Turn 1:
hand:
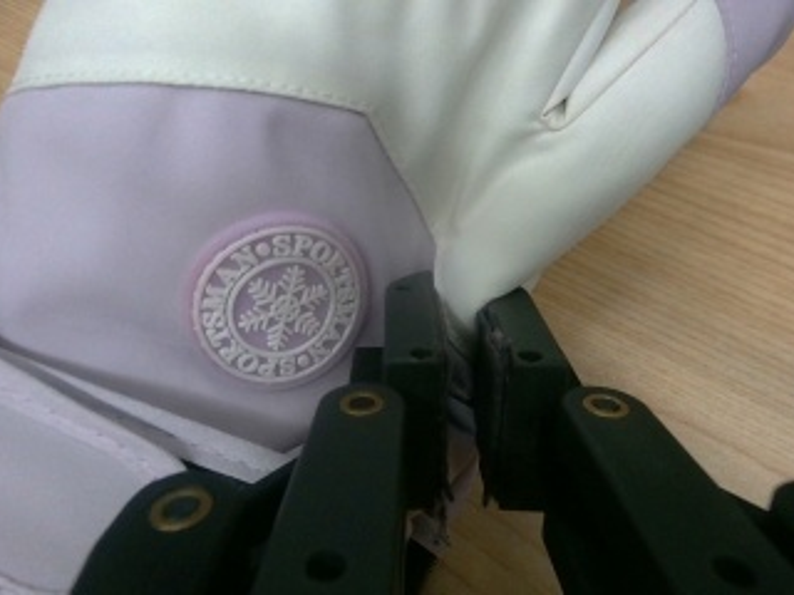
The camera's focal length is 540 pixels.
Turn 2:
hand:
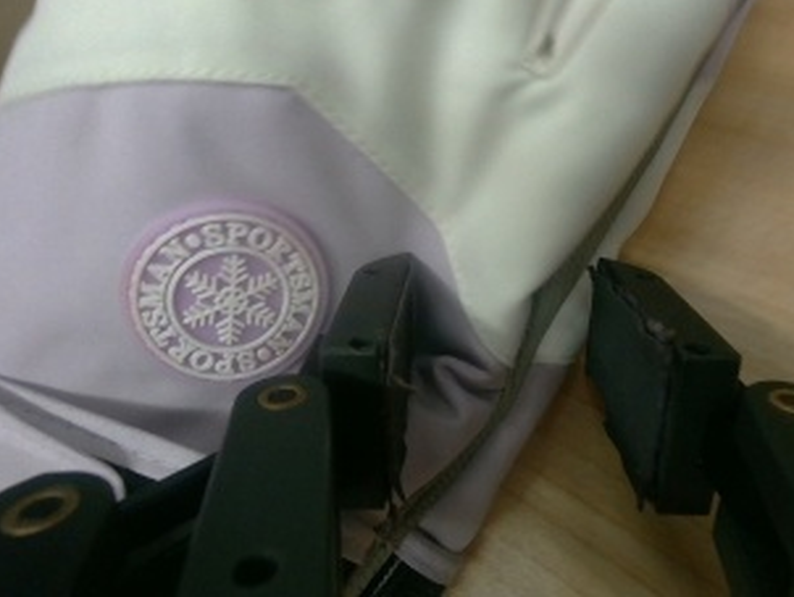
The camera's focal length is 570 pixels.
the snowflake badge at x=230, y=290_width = 3.2 centimeters
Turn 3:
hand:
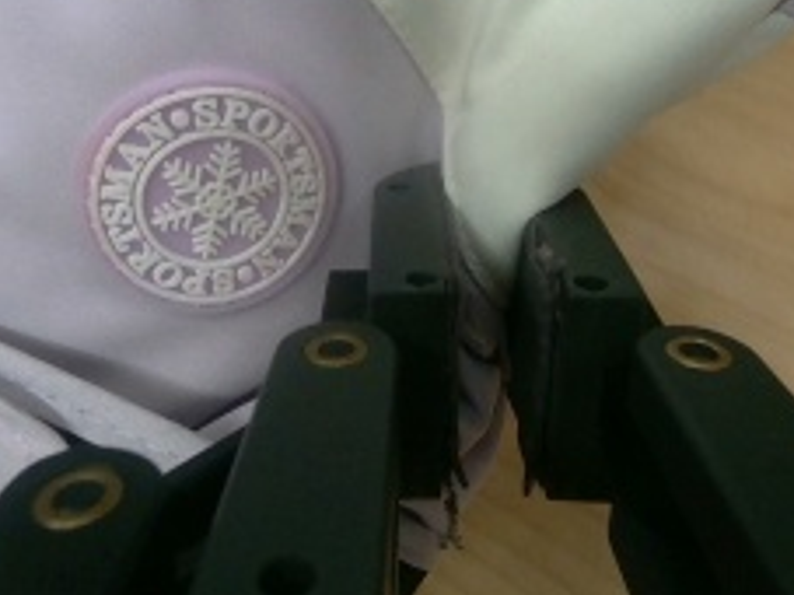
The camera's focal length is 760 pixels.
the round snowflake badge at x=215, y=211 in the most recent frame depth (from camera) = 8.9 centimeters
